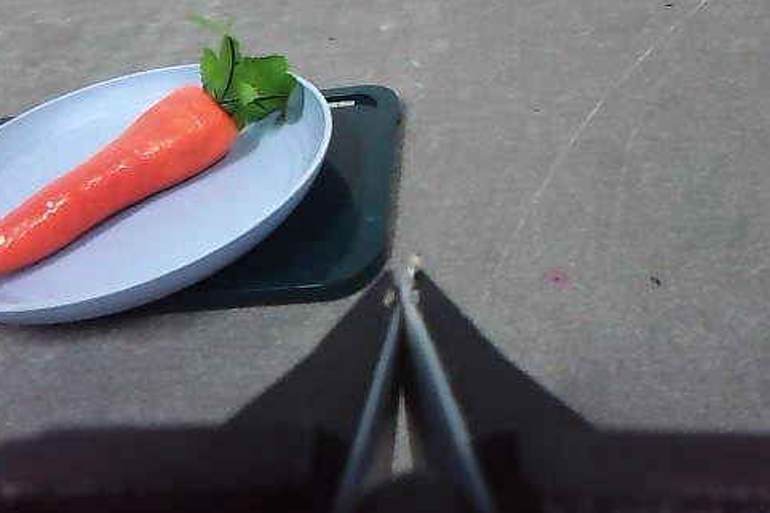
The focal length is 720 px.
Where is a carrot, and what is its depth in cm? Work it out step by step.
Position in the image: (95, 187)
Edges: (2, 274), (272, 56)
Size in the image = √((272 - 2)² + (274 - 56)²) = 347 px
True size ≈ 15.8 cm
Distance = focal length × true size / size in the image = 720 × 15.8 / 347 = 32.8 cm
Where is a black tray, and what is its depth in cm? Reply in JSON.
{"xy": [360, 202], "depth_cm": 33.1}
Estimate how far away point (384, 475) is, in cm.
10.4
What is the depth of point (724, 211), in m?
0.301
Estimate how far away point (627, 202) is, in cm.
31.5
